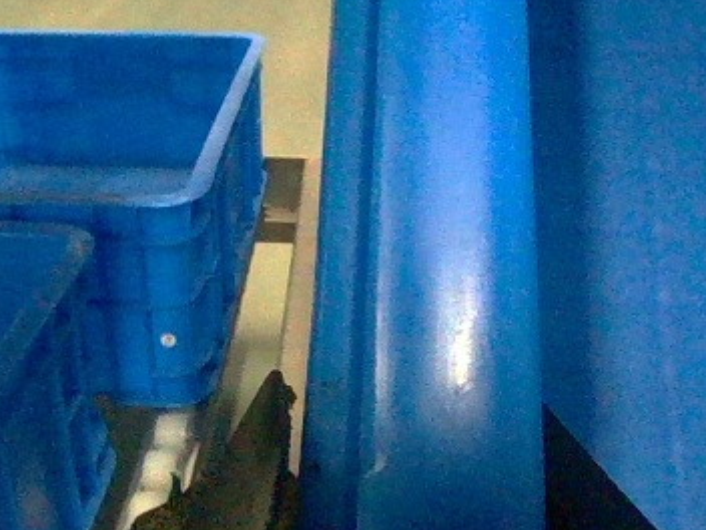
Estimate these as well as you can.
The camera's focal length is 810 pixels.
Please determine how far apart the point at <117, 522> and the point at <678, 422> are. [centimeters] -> 38.0 centimeters
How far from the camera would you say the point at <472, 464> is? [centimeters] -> 7.2 centimeters
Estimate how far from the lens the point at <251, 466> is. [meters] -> 0.079 meters
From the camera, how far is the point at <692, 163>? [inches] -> 10.4 inches
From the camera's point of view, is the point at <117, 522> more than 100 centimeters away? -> Nope
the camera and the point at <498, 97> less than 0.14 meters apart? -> Yep
